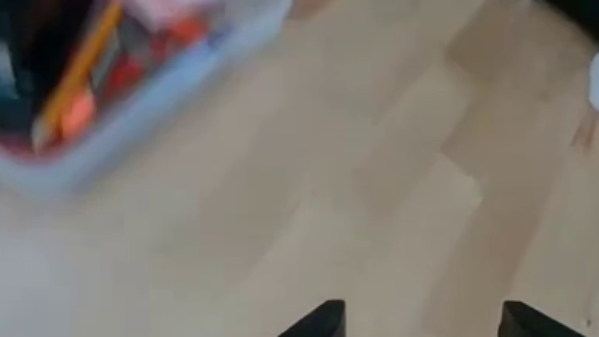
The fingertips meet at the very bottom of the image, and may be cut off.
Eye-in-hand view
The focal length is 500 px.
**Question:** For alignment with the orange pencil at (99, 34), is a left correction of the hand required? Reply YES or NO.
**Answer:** YES

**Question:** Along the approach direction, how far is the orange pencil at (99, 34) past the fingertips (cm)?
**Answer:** 21.4 cm

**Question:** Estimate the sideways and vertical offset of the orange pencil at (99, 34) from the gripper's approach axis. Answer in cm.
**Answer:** left 17.1 cm, then up 7.2 cm

